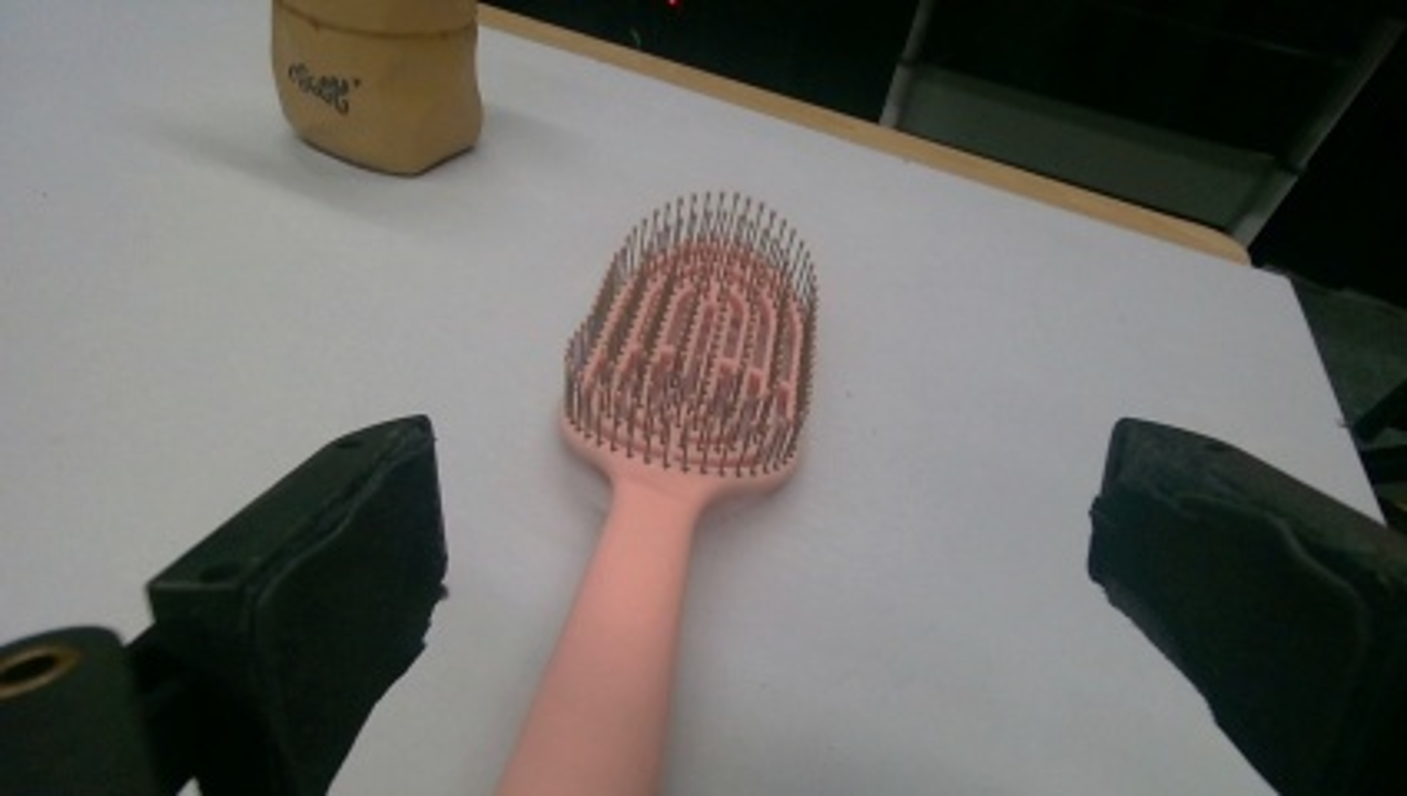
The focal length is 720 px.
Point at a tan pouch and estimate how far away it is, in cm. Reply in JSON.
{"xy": [373, 58], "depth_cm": 27.6}
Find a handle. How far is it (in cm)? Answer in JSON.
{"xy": [589, 754], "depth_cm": 11.6}
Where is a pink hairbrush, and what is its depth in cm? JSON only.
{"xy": [652, 432], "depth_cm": 19.1}
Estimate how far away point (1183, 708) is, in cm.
17.0
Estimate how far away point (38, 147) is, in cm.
28.5
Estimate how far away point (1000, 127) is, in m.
1.59
